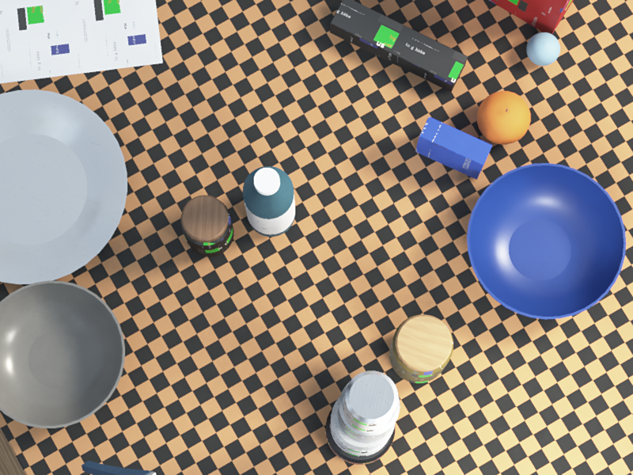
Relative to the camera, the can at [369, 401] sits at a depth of 1.6 m.
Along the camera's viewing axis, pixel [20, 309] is 2.0 m out.
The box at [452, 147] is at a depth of 2.0 m.
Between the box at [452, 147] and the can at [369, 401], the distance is 0.5 m.
